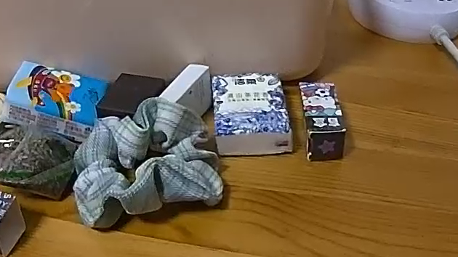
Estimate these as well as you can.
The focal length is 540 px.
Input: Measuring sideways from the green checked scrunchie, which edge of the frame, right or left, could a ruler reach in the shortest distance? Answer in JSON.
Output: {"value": "left"}
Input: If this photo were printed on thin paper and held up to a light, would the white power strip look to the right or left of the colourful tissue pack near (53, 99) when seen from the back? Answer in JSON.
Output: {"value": "left"}
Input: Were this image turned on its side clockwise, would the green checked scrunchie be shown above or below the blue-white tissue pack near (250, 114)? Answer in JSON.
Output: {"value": "above"}
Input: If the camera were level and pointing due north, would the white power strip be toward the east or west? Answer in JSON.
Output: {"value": "east"}
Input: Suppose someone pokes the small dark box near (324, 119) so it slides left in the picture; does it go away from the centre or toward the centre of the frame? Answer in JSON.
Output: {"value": "toward the centre"}
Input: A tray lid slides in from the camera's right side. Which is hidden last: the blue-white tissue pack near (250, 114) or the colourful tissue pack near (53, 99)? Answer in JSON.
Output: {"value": "the colourful tissue pack"}
